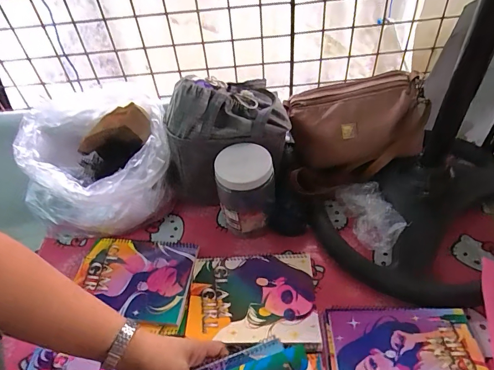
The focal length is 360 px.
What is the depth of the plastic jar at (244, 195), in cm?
63.7
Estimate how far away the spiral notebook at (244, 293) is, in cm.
56.7
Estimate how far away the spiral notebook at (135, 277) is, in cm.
60.8
